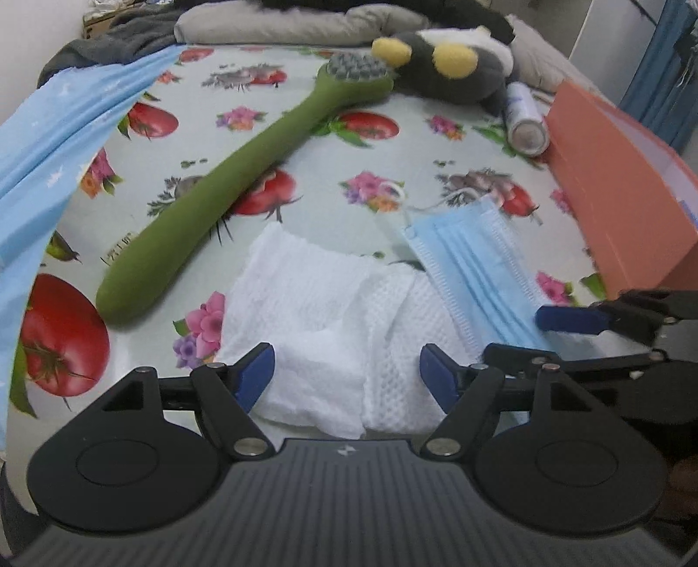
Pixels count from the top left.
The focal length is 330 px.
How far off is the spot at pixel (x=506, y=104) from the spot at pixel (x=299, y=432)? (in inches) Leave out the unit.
20.4

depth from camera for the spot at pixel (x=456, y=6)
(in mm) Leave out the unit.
466

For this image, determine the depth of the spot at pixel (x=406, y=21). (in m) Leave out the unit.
0.502

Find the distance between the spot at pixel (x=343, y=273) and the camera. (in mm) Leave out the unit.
197

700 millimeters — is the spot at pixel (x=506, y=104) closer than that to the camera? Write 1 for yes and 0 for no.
1

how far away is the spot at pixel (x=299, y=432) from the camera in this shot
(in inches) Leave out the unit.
5.8

